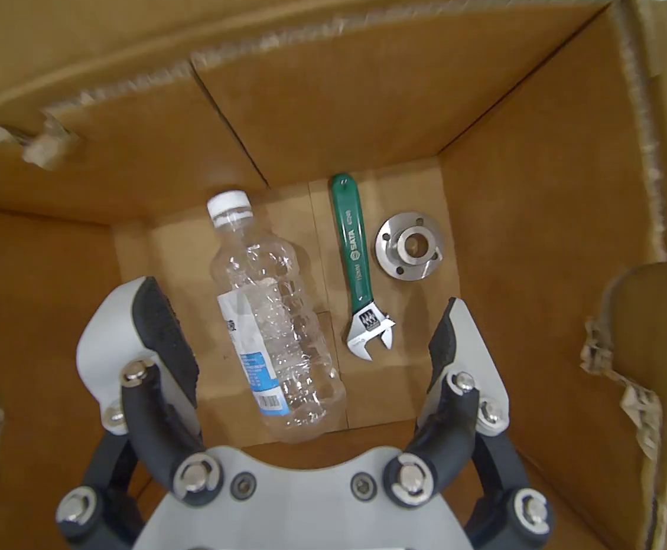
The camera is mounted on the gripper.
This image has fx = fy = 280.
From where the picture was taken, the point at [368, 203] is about 0.242m away.
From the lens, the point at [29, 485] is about 0.121m away.
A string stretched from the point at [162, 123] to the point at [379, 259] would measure 0.174m.
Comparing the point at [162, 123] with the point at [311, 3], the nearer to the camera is the point at [311, 3].
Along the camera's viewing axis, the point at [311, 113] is 0.137m out.
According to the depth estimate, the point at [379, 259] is 0.239m from the camera.
